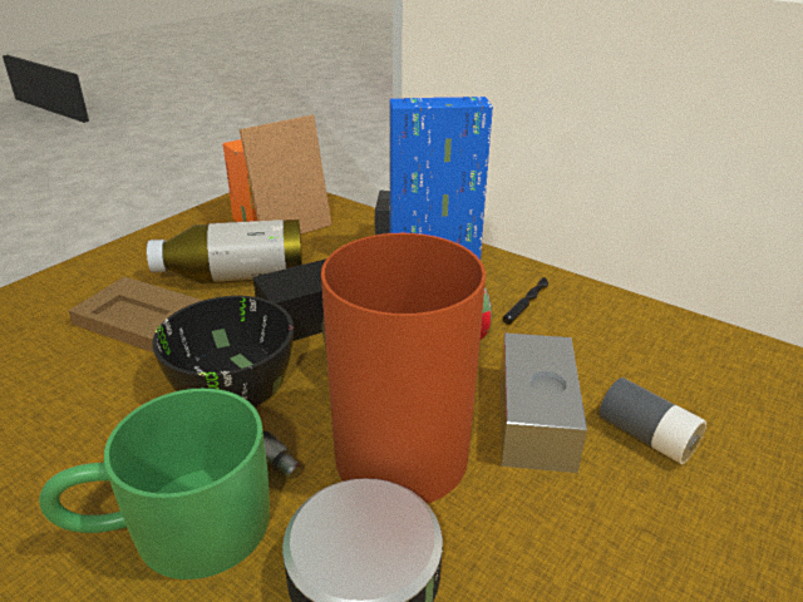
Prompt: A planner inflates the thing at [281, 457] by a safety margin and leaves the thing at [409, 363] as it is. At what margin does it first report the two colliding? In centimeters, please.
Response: 2.3 cm

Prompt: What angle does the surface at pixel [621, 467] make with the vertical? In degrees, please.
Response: 90 degrees

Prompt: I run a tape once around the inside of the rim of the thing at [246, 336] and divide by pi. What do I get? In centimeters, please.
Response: 9.6 cm

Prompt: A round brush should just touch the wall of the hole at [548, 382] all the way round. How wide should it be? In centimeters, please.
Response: 2.5 cm

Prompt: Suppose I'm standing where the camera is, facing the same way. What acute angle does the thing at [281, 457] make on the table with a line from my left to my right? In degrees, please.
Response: 46 degrees

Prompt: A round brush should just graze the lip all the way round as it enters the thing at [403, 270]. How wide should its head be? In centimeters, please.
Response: 8.8 cm

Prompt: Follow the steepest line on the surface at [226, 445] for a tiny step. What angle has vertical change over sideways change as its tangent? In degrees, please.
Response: 87 degrees

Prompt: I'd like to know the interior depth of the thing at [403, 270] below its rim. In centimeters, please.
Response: 14.1 cm

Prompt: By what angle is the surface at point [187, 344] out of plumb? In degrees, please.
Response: 16 degrees

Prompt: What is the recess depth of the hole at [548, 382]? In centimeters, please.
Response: 0.5 cm

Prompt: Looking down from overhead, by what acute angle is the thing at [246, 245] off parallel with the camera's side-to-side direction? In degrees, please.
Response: 8 degrees

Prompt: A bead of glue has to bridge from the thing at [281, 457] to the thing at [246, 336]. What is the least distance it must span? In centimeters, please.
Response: 3.3 cm

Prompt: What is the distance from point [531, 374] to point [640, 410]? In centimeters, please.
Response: 7.6 cm

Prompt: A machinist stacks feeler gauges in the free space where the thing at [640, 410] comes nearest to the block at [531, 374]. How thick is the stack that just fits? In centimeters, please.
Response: 1.8 cm

